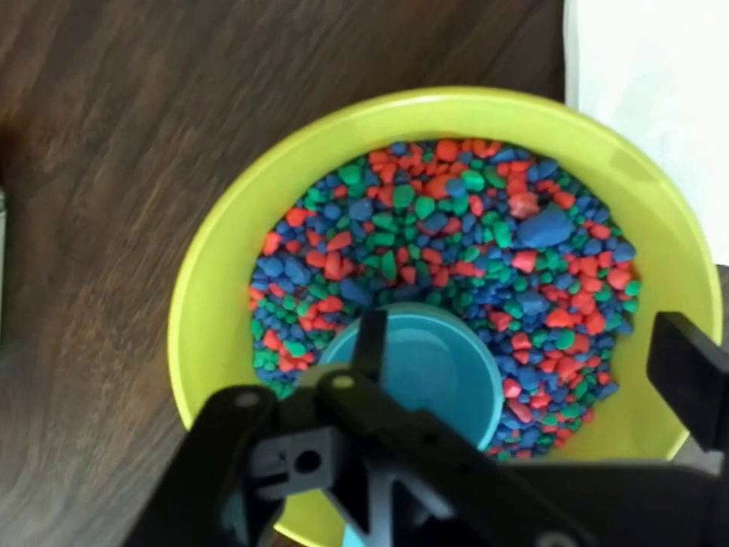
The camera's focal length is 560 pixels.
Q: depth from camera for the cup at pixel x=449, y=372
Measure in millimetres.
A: Looks like 183 millimetres.
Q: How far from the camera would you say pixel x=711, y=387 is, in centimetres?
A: Close to 12.3 centimetres.
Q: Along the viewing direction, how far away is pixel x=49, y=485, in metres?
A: I'd say 0.288 metres.
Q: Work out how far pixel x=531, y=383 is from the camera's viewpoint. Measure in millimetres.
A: Roughly 196 millimetres from the viewpoint.
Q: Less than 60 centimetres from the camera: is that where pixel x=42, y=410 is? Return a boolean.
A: true
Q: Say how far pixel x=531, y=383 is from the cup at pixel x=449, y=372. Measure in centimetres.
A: The distance is about 3.5 centimetres.
